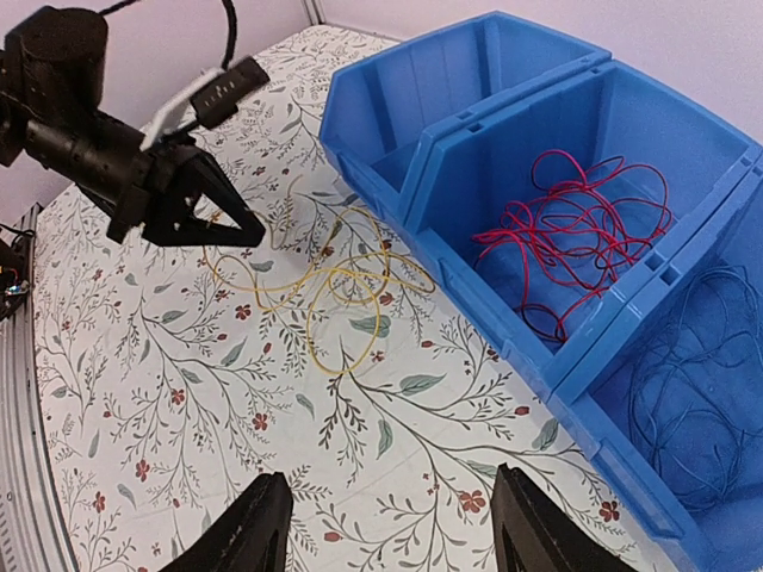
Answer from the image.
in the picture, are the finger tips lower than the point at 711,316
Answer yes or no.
Yes.
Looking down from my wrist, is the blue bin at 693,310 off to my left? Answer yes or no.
No.
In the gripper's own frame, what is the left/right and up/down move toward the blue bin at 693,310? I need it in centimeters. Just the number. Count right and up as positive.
(24.1, -4.0)
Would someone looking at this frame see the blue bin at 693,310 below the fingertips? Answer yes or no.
No.
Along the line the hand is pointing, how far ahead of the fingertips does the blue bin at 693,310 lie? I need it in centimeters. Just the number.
15.7
